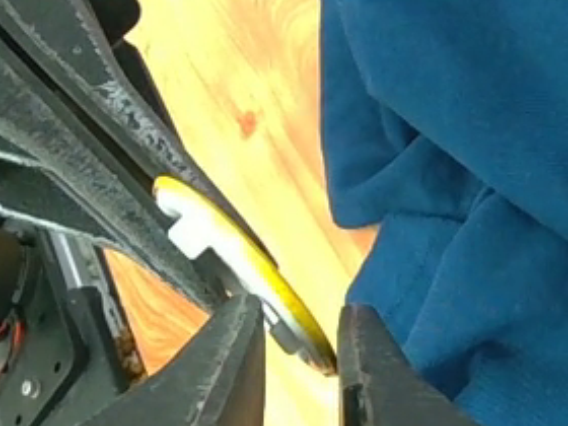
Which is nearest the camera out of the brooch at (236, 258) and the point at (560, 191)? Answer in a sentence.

The brooch at (236, 258) is the nearer one.

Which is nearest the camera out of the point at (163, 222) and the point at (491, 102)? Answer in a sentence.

The point at (163, 222) is the nearer one.

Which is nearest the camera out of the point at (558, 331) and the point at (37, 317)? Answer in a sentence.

The point at (558, 331) is the nearer one.

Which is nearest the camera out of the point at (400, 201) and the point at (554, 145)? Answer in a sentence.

The point at (554, 145) is the nearer one.

